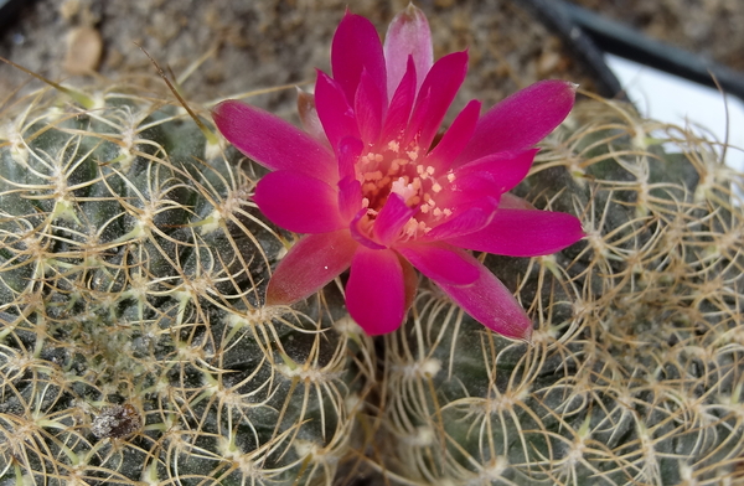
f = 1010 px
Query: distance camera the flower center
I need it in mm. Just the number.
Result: 106
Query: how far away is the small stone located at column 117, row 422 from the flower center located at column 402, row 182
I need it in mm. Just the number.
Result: 39
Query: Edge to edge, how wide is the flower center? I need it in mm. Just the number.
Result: 10
